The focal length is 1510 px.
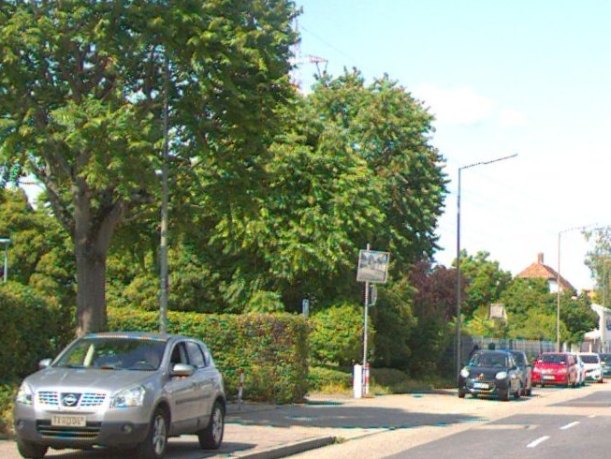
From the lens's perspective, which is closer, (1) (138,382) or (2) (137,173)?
(1) (138,382)

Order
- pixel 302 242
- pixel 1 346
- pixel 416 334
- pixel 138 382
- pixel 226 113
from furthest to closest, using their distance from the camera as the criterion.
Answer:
1. pixel 416 334
2. pixel 302 242
3. pixel 226 113
4. pixel 1 346
5. pixel 138 382

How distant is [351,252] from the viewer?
48.5 meters

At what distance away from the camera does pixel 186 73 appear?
2822 centimetres

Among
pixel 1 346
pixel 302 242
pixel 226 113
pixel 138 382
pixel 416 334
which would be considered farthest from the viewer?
pixel 416 334

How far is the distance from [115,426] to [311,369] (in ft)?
96.2

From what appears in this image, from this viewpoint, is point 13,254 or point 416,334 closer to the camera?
point 13,254

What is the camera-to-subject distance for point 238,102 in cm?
2862

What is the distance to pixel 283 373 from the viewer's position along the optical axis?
39280mm

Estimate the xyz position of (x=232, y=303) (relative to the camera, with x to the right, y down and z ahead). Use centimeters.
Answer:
(-229, 225, 4925)

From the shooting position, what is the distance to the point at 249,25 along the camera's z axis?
29087 millimetres

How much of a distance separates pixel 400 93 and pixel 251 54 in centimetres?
2810

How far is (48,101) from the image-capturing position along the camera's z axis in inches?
1137

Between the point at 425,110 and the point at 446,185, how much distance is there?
2816 millimetres

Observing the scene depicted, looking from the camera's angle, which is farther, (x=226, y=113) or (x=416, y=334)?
(x=416, y=334)

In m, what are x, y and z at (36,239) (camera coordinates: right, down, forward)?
(-8.86, 0.36, 52.43)

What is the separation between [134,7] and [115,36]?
0.59 metres

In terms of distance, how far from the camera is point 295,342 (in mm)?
39383

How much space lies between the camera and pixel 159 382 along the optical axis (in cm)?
1975

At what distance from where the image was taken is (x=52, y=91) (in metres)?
30.2

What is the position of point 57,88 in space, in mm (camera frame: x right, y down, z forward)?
(-5055, -2746, 32740)

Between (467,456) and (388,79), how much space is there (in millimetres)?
35814

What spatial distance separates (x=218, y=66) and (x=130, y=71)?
4040mm
